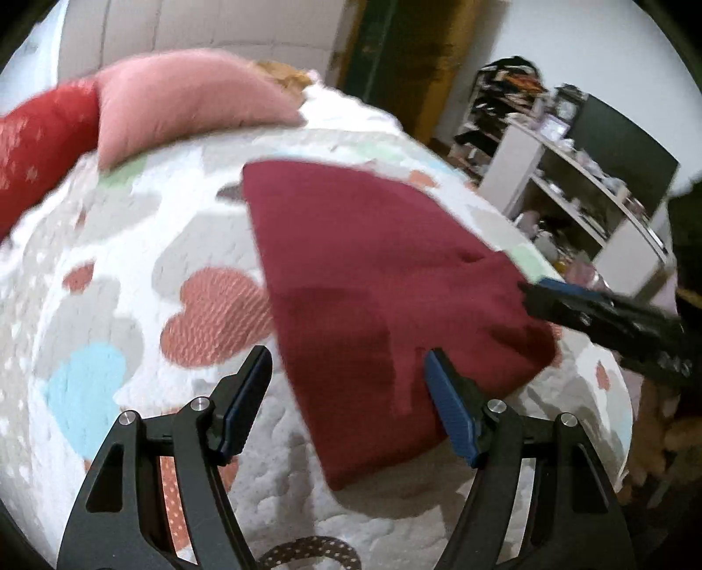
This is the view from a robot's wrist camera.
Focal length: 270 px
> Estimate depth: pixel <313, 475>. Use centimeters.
Around 12.0 centimeters.
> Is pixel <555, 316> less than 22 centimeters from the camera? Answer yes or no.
Yes.
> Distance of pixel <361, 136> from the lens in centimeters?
Around 50.6 centimeters.
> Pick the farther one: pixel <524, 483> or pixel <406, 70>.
Pixel <406, 70>.
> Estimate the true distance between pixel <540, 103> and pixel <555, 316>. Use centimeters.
Around 202.7 centimeters.
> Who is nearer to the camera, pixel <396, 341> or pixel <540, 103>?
Pixel <396, 341>.
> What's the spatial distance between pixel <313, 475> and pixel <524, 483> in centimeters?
Around 15.7 centimeters.
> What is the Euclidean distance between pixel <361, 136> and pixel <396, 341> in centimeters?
Around 50.6 centimeters.
